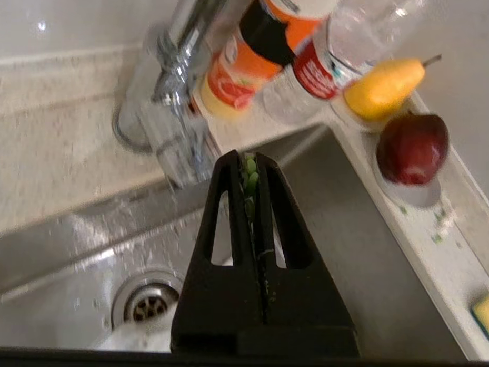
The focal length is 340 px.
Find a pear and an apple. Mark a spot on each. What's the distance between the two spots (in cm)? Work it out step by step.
Pear: pixel (381, 87), depth ≈ 40.8 cm
Apple: pixel (410, 147), depth ≈ 39.2 cm
Difference in the image plane ≈ 7.8 cm
Depth difference = 40.8 − 39.2 = 1.6 cm
Distance = √(difference in the image plane² + depth difference²) = √(7.8² + 1.6²) = 8.0 cm
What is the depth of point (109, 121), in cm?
30.8
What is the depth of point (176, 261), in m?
0.473
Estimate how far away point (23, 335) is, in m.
0.371
